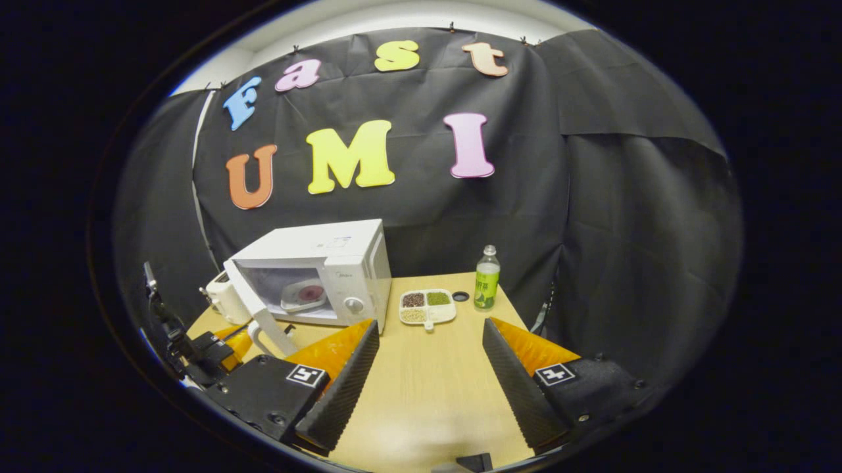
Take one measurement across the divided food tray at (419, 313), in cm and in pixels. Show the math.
True size ≈ 16.1 cm
Edge pixels: (399, 311), (455, 307)
Size in pixels = √((455 − 399)² + (311 − 307)²) = 56 px
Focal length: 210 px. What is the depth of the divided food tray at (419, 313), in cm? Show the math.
Depth = focal length × true size ÷ size in pixels = 210 × 16.1 ÷ 56 = 60.4 cm
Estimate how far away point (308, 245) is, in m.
0.483
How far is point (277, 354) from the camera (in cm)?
37.7
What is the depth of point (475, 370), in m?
0.356
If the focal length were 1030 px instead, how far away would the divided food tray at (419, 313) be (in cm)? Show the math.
Depth = focal length × true size ÷ size in pixels = 1030 × 16.1 ÷ 56 = 296.1 cm
